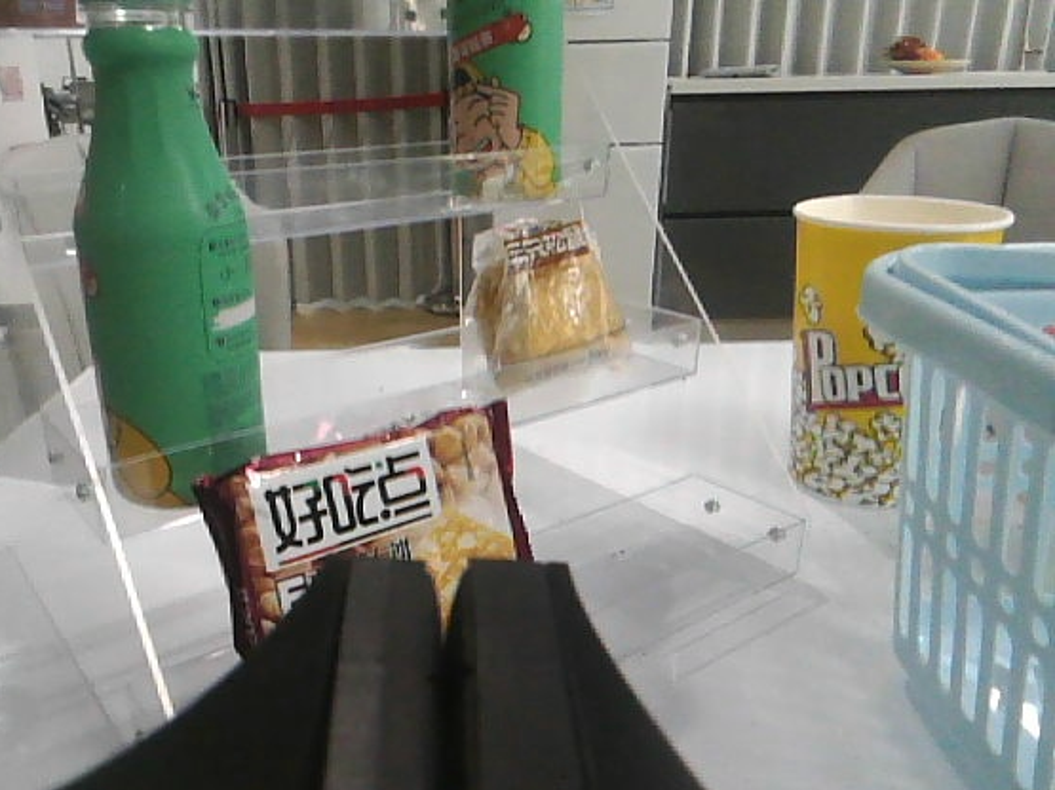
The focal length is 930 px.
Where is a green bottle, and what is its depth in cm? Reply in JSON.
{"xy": [162, 228], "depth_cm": 34.5}
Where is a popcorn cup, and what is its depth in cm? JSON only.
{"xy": [846, 451], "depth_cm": 58.5}
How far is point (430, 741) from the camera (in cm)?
8.1
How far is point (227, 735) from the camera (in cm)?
7.7
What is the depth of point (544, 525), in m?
0.582
